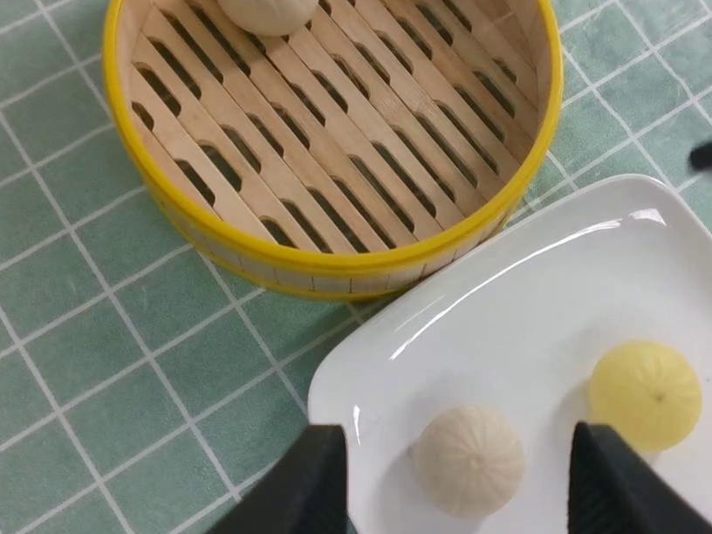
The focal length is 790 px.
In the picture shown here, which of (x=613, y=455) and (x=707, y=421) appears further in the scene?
(x=707, y=421)

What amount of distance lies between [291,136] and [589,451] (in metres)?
0.332

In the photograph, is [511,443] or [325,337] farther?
[325,337]

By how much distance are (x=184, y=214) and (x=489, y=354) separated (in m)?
0.167

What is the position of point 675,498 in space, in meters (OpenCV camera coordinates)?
(0.037, 0.027, 0.088)

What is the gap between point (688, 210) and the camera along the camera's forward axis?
43.2 cm

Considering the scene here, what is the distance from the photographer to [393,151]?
0.415 m

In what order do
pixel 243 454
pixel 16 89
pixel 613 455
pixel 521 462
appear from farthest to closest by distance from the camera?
pixel 16 89 → pixel 243 454 → pixel 521 462 → pixel 613 455

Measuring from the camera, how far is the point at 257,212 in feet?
1.324

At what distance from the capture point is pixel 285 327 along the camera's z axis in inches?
16.32

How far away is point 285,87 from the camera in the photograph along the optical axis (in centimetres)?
42.4

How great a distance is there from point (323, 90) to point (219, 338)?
0.463ft

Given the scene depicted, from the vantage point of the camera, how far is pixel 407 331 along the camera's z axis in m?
0.400

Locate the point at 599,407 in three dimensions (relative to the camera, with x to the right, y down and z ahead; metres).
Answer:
(0.119, 0.069, 0.376)

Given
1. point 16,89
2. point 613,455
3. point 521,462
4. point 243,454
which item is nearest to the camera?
point 613,455

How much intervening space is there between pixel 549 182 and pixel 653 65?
0.341 feet

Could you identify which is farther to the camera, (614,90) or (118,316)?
(614,90)

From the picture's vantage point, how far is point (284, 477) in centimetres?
9.8

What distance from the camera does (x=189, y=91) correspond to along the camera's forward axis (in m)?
0.421

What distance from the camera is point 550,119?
0.381m

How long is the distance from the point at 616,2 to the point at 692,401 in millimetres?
251

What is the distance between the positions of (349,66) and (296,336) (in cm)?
14.7

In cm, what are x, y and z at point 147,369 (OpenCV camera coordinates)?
(-10.4, 5.2, 40.8)
